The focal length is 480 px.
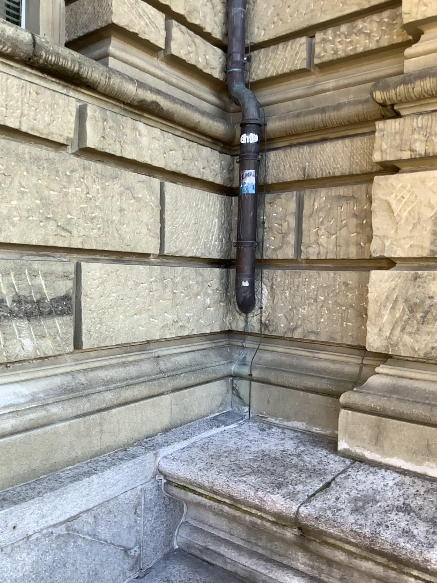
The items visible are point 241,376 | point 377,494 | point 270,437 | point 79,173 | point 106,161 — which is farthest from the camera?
point 241,376

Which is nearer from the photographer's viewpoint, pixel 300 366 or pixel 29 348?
pixel 29 348

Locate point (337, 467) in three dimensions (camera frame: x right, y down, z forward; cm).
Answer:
(60, 91, 242)

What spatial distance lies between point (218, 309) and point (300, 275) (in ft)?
2.13

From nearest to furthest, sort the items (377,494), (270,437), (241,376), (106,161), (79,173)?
(377,494), (79,173), (106,161), (270,437), (241,376)

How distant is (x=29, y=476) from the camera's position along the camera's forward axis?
209 cm

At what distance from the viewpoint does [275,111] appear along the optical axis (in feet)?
10.7

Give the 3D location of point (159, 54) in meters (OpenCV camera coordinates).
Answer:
(-0.36, -1.41, 2.94)

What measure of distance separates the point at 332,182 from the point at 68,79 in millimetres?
1609

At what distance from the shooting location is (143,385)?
2693 millimetres

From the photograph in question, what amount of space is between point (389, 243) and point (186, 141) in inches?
55.6

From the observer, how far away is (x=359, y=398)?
2.57 meters

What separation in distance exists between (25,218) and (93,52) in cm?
117

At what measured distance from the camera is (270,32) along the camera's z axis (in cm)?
332

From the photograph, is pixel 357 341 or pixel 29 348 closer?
pixel 29 348

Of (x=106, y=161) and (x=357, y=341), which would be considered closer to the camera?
(x=106, y=161)

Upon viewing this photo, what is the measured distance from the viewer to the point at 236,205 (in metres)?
3.34

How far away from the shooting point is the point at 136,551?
96.3 inches

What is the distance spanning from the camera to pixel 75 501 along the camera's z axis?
2.13m

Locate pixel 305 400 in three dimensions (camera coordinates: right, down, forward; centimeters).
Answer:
(54, 71, 296)

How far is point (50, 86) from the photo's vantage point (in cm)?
228

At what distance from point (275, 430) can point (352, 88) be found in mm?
2152

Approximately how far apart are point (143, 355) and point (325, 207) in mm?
1436
